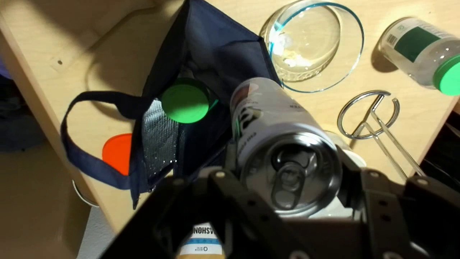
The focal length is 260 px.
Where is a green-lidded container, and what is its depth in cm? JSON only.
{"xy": [185, 102], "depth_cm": 32.4}
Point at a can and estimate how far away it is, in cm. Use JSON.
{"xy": [267, 108], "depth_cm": 17.2}
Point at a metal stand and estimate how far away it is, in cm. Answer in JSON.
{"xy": [368, 114], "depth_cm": 60.8}
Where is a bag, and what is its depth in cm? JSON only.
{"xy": [215, 40], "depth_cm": 39.7}
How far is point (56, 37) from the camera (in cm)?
45.8
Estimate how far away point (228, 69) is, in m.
0.341
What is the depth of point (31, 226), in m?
0.745
